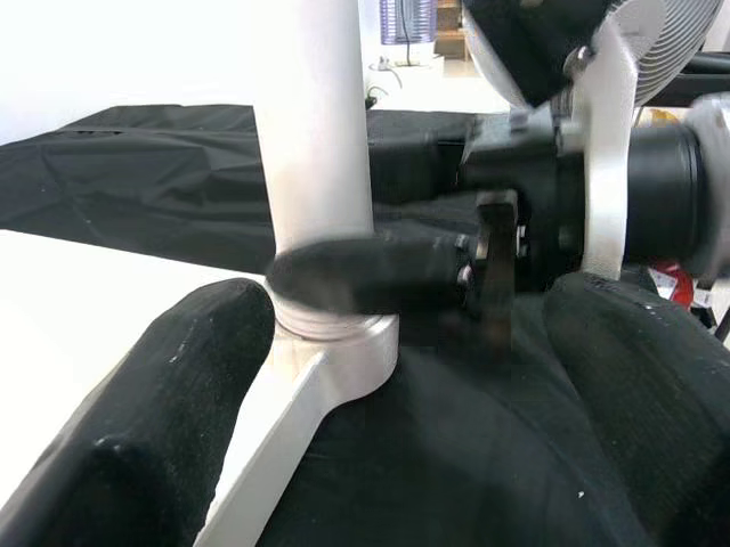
| lens-to-point at (383, 384) distance | 192 mm |
| the point at (610, 226) z distance from camera | 118 mm |
| measured distance the point at (342, 181) to the point at (383, 384) | 87 mm |
| depth reading for the point at (199, 470) | 65 mm |
| depth to the point at (595, 213) | 119 mm |
| depth of the point at (342, 181) | 152 mm |
| the point at (595, 213)–the point at (505, 286) distance | 31 mm |
